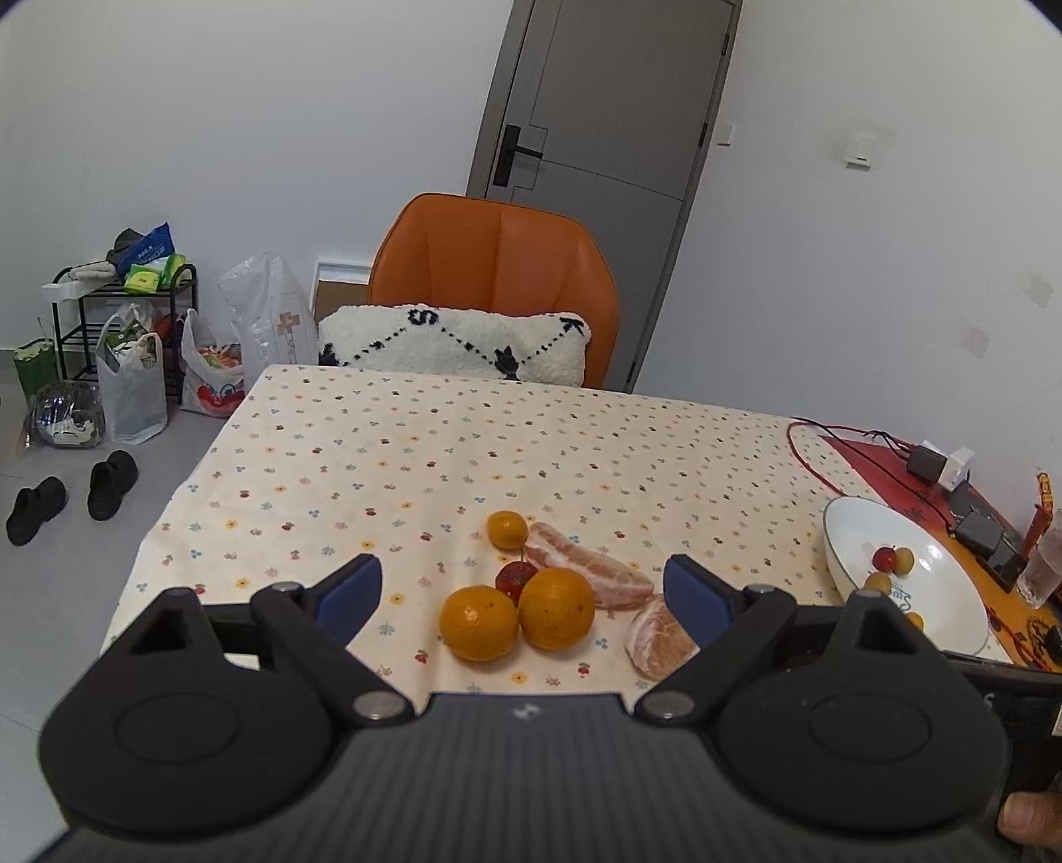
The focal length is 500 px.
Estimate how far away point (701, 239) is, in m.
1.71
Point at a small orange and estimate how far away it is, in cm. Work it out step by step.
Location: (506, 528)
Edges: (486, 530), (528, 530)
Span in the image = 528 − 486 = 42 px
Real span ≈ 2.6 cm
Depth = focal length × real span ÷ span in the image = 500 × 2.6 ÷ 42 = 31.0 cm
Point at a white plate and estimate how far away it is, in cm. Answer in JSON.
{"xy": [938, 588], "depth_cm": 33.7}
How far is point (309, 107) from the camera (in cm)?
129.9
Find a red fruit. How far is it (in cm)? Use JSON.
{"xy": [514, 573], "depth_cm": 26.9}
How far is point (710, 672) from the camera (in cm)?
6.7
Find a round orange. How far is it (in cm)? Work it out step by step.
Location: (558, 597)
Edges: (518, 609), (594, 609)
Span in the image = 594 − 518 = 76 px
Real span ≈ 3.9 cm
Depth = focal length × real span ÷ span in the image = 500 × 3.9 ÷ 76 = 25.7 cm
